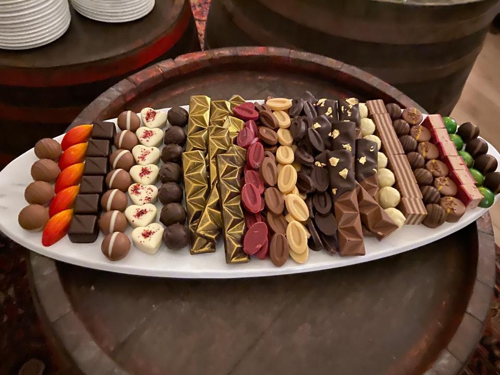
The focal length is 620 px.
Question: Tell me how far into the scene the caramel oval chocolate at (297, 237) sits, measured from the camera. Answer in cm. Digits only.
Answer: 58.9

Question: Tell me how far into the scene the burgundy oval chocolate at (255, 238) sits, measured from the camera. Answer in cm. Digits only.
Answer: 58.1

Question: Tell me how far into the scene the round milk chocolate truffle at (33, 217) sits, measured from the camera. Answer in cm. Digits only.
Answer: 58.0

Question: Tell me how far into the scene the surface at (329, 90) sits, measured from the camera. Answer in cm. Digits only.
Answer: 76.8

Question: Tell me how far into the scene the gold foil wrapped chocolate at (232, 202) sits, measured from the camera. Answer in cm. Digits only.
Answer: 60.2

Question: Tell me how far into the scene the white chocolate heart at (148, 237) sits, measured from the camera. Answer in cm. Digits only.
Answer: 58.0

